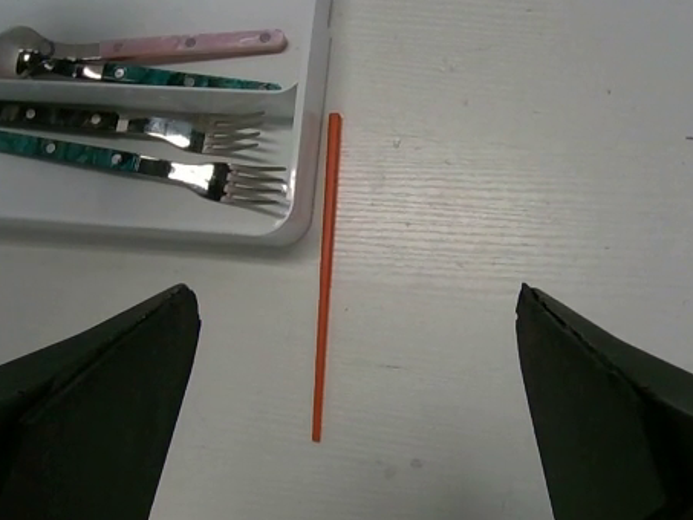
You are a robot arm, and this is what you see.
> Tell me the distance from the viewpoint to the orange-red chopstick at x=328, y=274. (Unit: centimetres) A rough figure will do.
35 cm.
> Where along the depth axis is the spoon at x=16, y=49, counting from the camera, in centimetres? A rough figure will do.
39 cm.
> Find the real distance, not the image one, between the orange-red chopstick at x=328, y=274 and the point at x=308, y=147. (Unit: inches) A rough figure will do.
3 in.
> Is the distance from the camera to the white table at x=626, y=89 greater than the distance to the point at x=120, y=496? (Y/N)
Y.
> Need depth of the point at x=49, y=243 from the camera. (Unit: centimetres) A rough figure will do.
38 cm.
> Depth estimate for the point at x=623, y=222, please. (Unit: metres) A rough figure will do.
0.32 m.
